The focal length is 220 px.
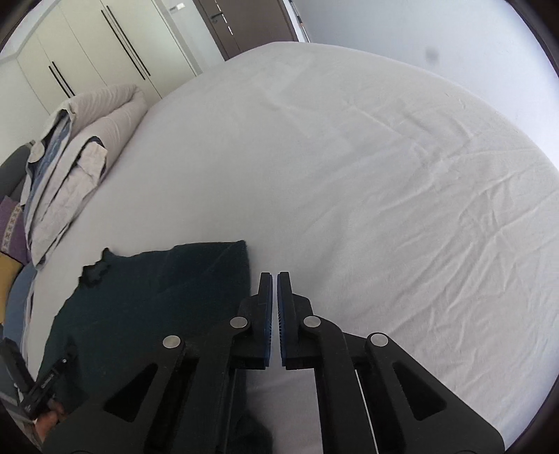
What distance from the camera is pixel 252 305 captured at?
97 millimetres

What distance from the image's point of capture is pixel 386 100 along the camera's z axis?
265 millimetres

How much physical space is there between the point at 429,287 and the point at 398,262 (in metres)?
0.031

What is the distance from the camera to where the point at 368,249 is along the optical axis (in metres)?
0.154

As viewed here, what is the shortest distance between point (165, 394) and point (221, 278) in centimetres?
13.8

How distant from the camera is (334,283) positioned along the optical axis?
150mm

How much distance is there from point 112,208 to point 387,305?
20.30 inches

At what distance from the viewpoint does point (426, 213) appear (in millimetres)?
150

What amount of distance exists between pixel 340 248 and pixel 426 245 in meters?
0.069

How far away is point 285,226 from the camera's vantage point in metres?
0.196

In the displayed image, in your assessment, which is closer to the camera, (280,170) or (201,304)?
(201,304)

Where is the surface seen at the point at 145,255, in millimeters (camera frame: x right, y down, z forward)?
(-163, 30, 234)

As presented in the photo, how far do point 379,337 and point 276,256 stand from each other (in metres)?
0.121

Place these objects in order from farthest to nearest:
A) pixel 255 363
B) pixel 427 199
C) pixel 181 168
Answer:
pixel 181 168, pixel 427 199, pixel 255 363

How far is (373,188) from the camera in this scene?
18.4cm

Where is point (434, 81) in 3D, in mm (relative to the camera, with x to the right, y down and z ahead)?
(306, -291, 264)

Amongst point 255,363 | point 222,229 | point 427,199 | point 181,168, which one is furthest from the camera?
point 181,168

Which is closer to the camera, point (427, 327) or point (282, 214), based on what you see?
point (427, 327)

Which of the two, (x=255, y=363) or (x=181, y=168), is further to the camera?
(x=181, y=168)

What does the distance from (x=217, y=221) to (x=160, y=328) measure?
127 millimetres

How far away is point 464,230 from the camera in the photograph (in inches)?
4.99

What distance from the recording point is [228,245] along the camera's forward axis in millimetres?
200

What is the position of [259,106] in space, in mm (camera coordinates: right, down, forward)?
(-37, -249, 385)
